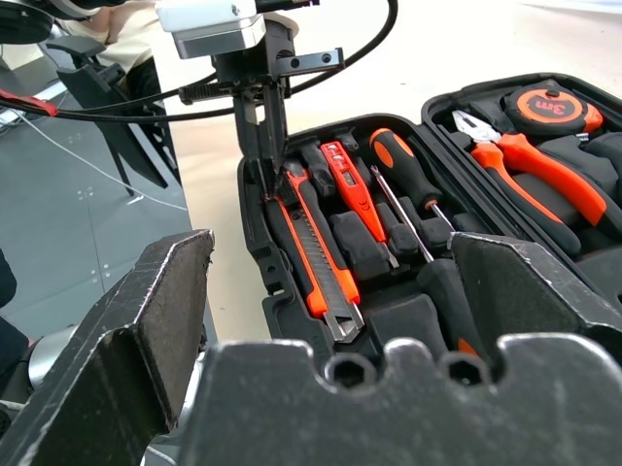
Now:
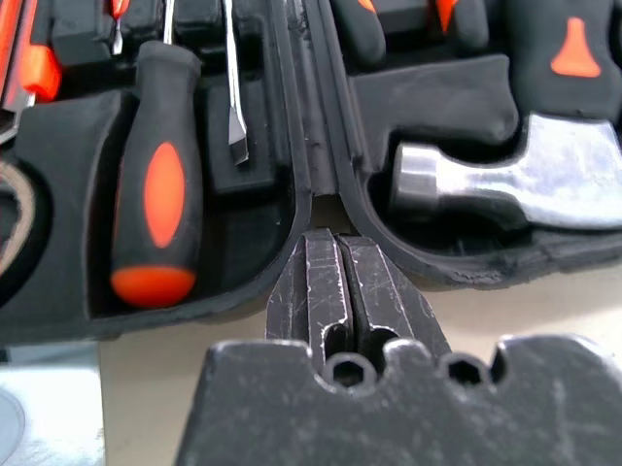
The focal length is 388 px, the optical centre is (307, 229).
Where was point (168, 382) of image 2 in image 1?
out of view
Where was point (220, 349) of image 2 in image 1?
on the gripper
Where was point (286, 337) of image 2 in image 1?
on the gripper
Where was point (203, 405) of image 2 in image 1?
on the gripper
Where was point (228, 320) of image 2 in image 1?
out of view
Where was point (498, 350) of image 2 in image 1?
on the gripper
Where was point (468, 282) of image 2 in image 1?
out of view
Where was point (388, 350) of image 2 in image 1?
on the gripper
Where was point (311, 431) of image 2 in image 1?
on the gripper
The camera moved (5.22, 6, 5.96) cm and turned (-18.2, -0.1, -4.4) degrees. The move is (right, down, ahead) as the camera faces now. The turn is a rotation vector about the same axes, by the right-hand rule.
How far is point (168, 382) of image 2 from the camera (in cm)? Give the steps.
Match in image 1: out of view, so can't triangulate
Depth by eye ≈ 11.7 cm
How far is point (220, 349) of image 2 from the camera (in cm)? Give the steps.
Match in image 1: it moves with the camera, so can't triangulate
Depth by eye ≈ 5.2 cm
